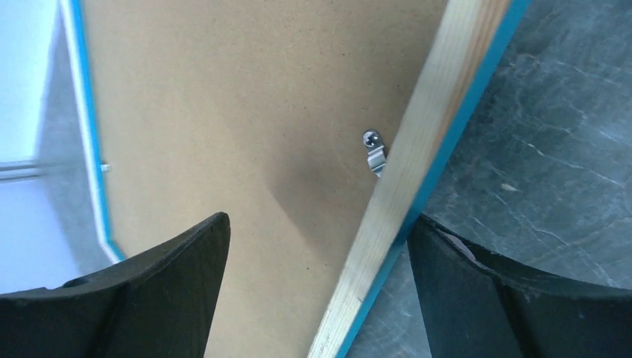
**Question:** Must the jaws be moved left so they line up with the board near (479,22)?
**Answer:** no

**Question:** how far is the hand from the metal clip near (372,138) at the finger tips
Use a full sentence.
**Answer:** The separation between the fingertips and the metal clip near (372,138) measures 2.2 inches.

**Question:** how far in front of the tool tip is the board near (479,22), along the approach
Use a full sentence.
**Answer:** The board near (479,22) lies ahead of the gripper tips, along the gripper axis, by 2.1 inches.

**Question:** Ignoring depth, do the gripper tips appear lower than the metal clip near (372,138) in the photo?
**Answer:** Yes.

